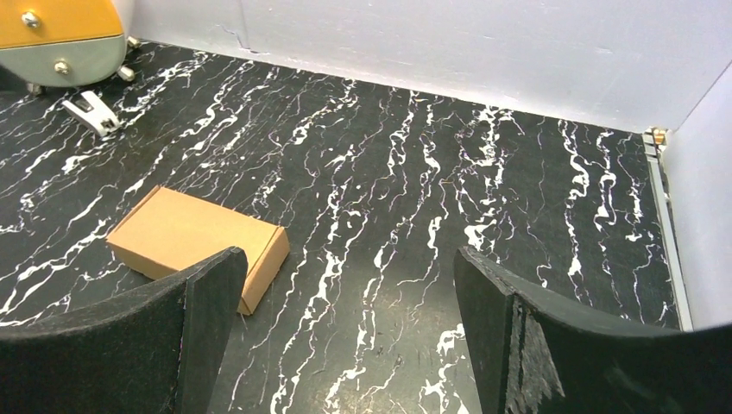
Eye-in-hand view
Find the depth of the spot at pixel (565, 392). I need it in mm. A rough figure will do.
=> 69 mm
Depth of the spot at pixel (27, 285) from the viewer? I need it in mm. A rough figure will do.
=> 441 mm
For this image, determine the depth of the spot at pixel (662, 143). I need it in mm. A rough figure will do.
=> 597 mm
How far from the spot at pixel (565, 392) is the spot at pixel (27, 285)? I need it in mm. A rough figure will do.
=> 580 mm
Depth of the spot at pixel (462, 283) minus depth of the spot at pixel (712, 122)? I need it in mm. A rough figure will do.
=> -390 mm
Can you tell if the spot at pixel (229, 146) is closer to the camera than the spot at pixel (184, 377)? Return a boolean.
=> false
